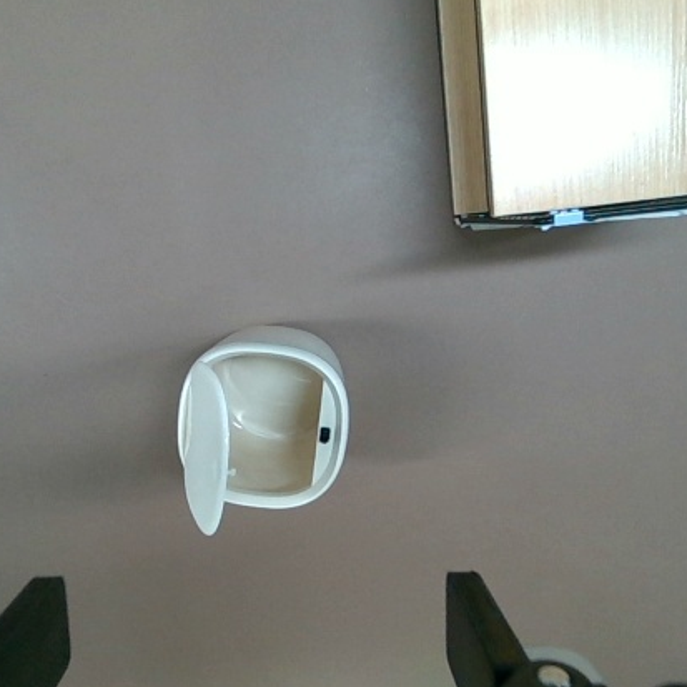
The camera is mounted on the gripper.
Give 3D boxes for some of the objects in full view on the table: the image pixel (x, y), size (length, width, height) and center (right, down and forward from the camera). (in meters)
1. white plastic container: [265, 411], [0.145, 0.135, 0.141], [-0.064, 0.053, 0.558] m

